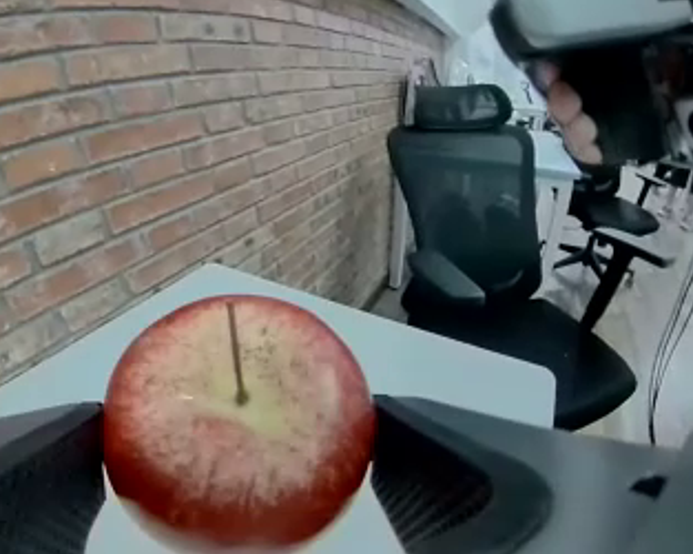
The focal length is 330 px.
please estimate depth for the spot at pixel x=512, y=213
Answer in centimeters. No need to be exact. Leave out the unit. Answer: 106
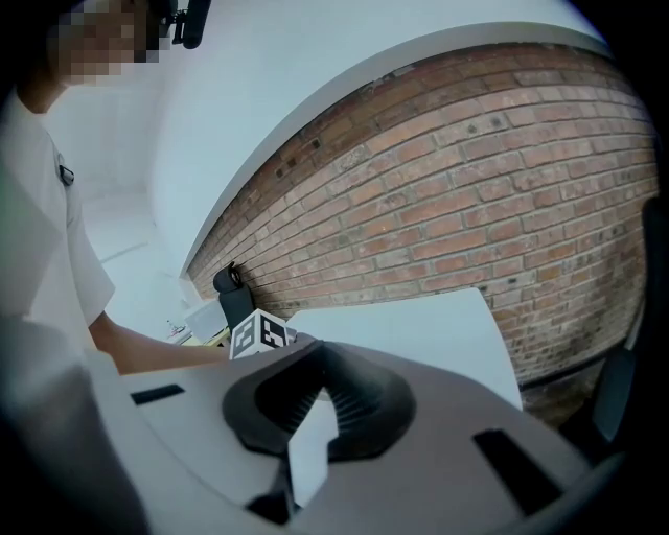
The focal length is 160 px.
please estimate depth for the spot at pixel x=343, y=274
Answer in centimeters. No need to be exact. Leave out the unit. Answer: 61
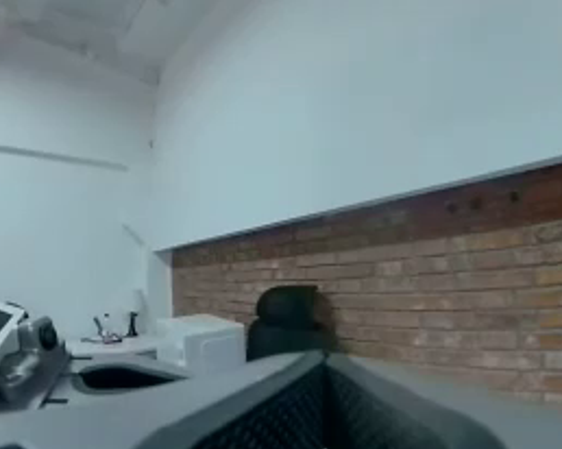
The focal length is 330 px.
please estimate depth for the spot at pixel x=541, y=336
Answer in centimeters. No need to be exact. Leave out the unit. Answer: 68
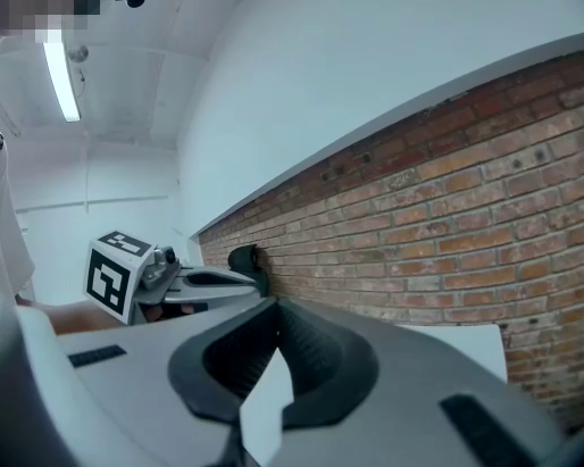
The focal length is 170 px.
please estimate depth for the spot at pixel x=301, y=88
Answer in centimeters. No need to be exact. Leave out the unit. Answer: 50
